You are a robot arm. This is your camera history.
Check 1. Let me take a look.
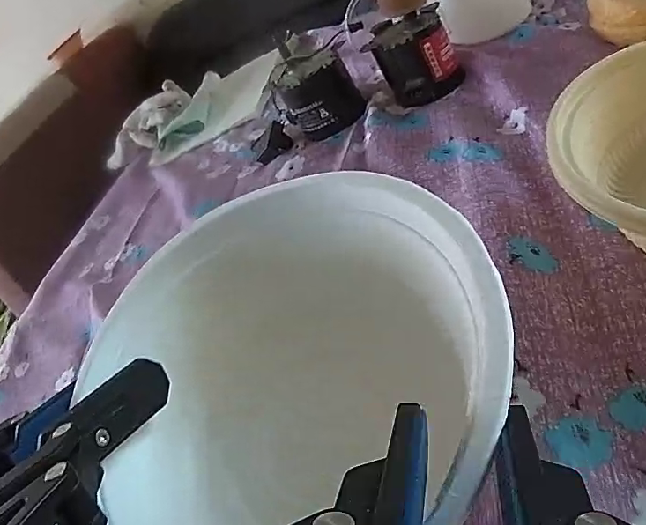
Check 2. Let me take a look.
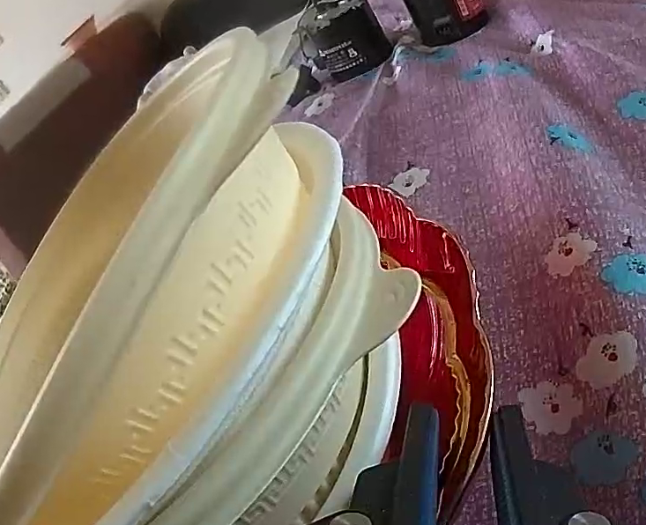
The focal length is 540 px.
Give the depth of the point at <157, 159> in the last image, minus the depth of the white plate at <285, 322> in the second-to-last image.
-1.4 inches.
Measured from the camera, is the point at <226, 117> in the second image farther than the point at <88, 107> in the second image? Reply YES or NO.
NO.
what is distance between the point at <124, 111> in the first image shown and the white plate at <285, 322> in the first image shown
69.9 inches.
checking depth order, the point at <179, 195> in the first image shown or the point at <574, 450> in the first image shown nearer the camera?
The point at <574, 450> in the first image shown.
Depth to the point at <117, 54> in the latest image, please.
66.9 inches.
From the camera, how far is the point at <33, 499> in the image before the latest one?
4.2 inches.
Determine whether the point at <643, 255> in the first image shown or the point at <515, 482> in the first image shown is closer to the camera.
The point at <515, 482> in the first image shown.
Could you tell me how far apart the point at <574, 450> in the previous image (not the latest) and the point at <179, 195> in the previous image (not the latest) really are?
17.5 inches.
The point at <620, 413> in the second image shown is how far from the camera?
5.1 inches.
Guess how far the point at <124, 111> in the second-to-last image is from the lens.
68.8 inches.
